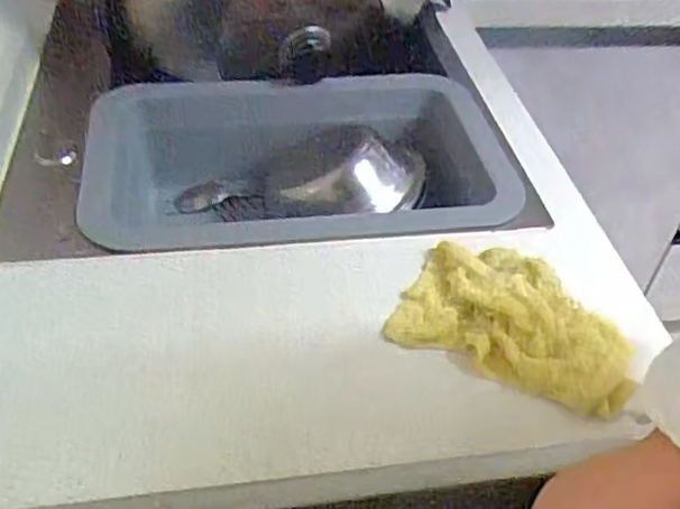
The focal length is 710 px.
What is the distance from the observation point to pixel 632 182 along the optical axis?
120.2 centimetres

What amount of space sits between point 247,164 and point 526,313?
362 millimetres

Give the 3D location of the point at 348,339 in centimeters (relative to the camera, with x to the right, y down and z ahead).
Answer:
(0.6, 5.9, 49.7)

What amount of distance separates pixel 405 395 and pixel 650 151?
88.0cm

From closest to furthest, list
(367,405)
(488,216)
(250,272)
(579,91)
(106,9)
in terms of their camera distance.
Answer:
(367,405) → (250,272) → (488,216) → (106,9) → (579,91)

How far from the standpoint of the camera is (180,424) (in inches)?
17.19

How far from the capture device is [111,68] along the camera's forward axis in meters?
0.687

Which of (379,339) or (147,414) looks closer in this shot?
(147,414)

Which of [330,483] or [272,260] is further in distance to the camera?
[272,260]

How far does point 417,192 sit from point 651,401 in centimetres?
34.0

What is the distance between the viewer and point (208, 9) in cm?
71.5

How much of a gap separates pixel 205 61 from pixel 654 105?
0.699 meters

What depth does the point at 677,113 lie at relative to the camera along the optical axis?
109.7cm

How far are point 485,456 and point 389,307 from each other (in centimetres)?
13.9

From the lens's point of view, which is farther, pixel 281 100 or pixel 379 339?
pixel 281 100

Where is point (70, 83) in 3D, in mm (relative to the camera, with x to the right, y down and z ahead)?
(-247, -157, 649)

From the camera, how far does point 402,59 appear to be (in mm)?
871

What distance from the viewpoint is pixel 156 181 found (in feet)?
2.368

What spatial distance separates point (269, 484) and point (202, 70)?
52.7 centimetres

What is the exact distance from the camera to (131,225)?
2.164 ft

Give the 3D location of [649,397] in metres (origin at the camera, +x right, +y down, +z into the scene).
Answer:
(0.154, 0.071, 0.354)

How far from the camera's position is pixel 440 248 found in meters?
0.544

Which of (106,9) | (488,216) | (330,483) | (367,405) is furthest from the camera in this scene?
(106,9)
